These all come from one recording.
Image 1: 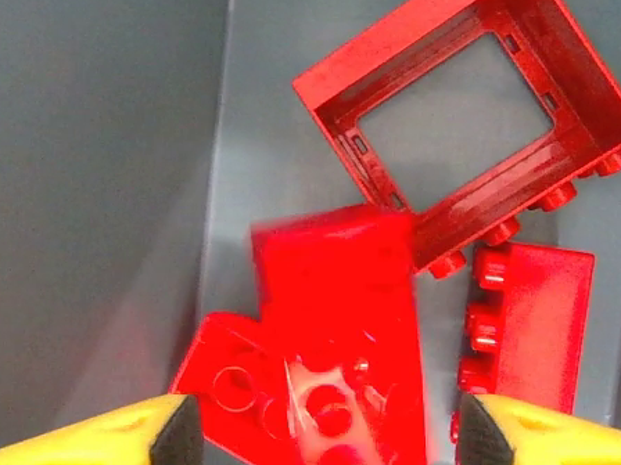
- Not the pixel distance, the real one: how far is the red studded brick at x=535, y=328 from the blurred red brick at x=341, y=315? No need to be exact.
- 2 inches.
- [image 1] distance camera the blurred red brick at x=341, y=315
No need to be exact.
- 5 inches.
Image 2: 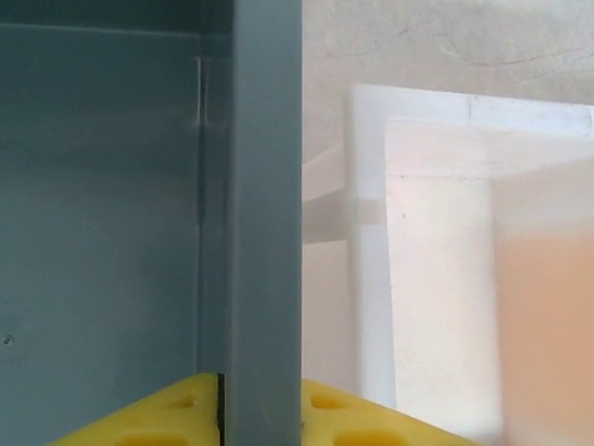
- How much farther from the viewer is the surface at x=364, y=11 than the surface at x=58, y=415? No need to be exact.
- 3 inches.
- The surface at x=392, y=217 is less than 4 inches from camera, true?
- Nope.
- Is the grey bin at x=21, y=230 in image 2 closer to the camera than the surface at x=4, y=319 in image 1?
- Nope.
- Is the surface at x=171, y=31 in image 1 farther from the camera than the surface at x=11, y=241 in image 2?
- Nope.
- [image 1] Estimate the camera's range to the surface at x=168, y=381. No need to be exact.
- 6 inches.
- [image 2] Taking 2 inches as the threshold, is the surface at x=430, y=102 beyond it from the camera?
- Yep.
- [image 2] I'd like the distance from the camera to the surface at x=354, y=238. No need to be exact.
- 5 inches.
